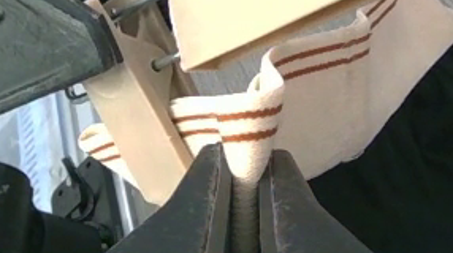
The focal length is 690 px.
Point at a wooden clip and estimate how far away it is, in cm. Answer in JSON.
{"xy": [133, 90], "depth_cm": 16.8}
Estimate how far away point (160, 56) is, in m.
0.17
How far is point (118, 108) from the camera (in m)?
0.17
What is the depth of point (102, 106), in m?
0.17
